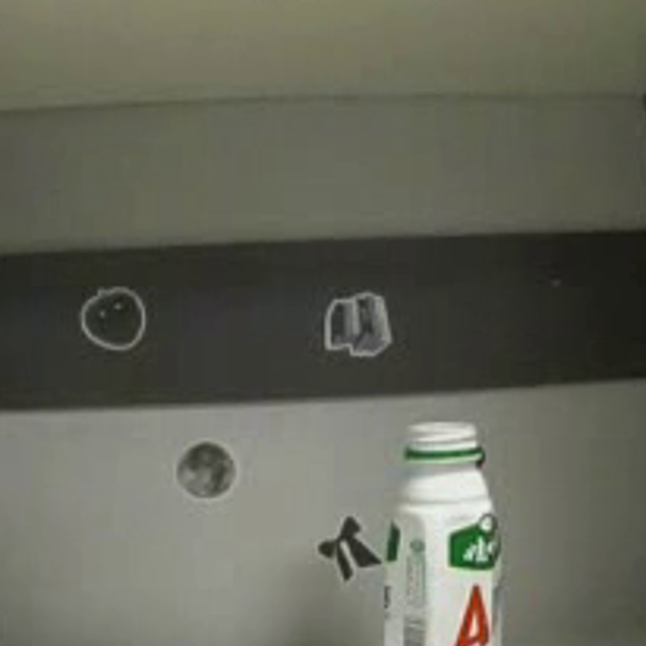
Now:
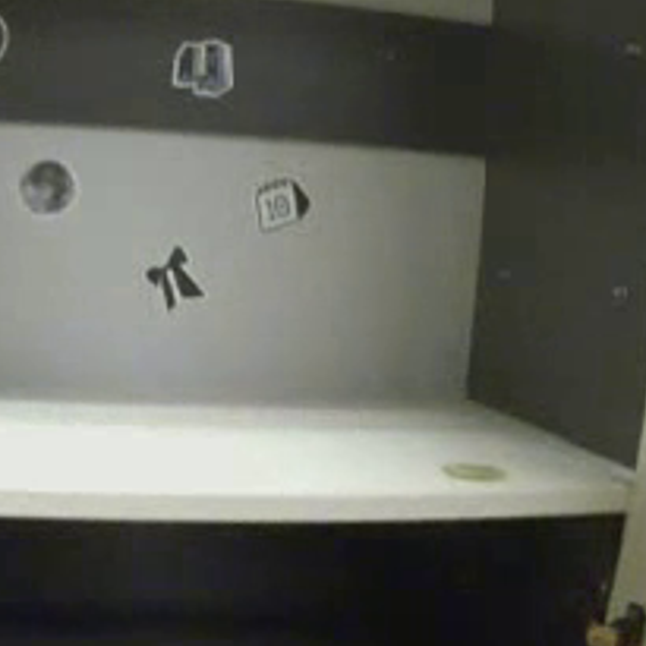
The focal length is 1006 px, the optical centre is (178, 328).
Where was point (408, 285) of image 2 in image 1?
[596, 535]
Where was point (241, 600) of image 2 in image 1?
out of view
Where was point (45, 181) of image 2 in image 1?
[204, 464]
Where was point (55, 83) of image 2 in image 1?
[201, 359]
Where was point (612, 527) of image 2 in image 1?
out of view
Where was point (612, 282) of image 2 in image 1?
out of view
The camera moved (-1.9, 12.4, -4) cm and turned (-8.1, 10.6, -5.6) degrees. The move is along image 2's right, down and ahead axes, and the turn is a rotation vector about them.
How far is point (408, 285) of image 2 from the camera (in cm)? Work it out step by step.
Match in image 1: (596, 535)
Lens distortion: too large to triangulate
Depth by eye ≈ 78.8 cm
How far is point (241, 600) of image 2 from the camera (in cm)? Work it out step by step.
Match in image 1: out of view, so can't triangulate
Depth by eye ≈ 83.0 cm
